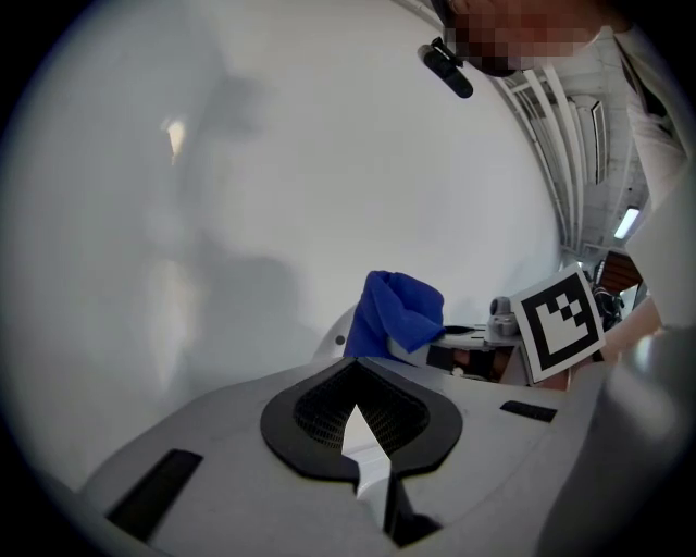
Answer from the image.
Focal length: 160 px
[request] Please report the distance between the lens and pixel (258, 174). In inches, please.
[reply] Depth: 15.1 inches.
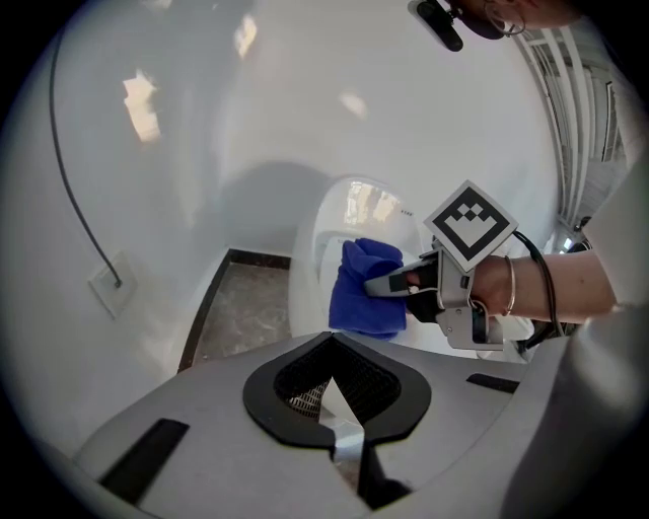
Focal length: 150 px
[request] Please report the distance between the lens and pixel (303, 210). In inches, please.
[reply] Depth: 28.8 inches.
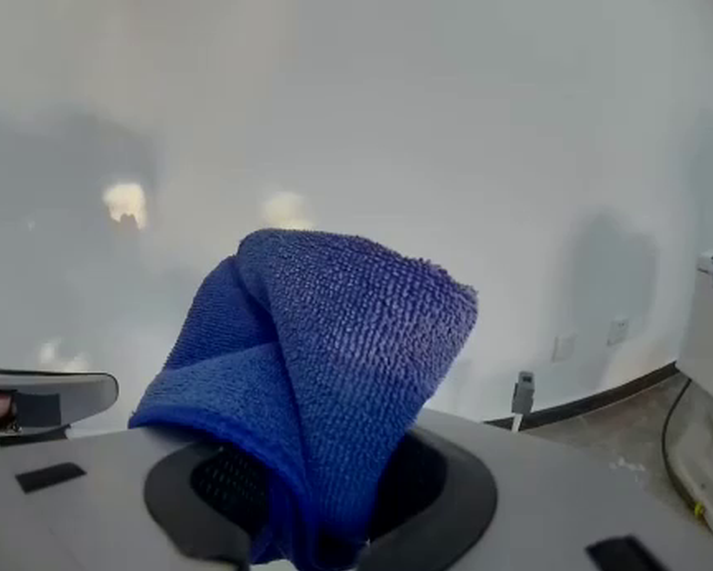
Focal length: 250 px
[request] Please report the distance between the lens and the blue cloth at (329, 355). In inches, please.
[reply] Depth: 2.9 inches.
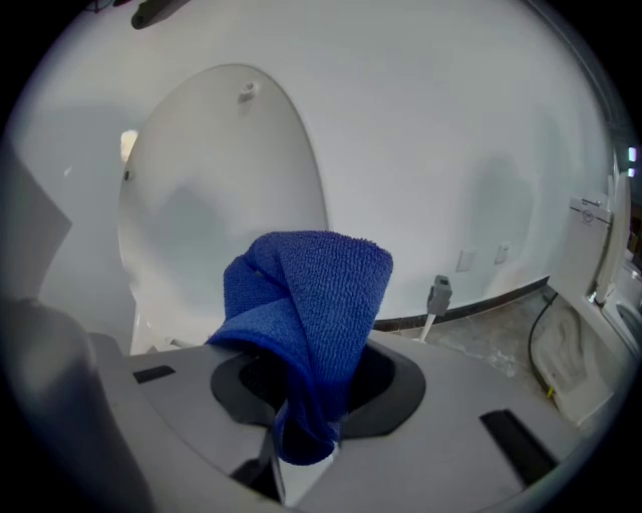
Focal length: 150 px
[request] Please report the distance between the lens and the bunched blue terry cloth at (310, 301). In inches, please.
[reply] Depth: 3.1 inches.
